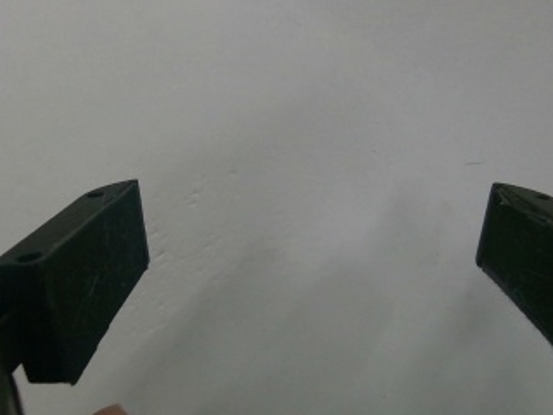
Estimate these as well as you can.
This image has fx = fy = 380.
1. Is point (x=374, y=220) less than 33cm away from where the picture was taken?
yes
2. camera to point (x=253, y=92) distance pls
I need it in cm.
roughly 16.8cm
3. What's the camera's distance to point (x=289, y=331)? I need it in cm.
roughly 12.3cm
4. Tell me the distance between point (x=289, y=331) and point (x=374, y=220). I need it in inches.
roughly 2.0in
